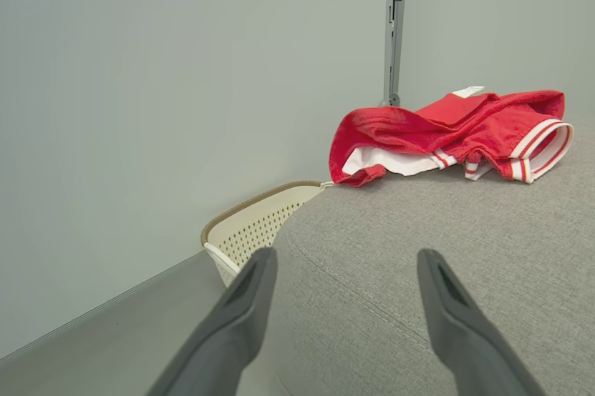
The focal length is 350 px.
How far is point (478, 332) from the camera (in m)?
0.075
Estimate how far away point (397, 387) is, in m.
0.243
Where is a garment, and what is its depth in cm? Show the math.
Position in the image: (484, 131)
Edge pixels: (333, 140), (571, 135)
Size in pixels = √((571 − 333)² + (140 − 135)²) = 238 px
True size ≈ 23.6 cm
Distance = focal length × true size ÷ size in pixels = 350 × 23.6 ÷ 238 = 34.7 cm
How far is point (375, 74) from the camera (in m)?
0.880
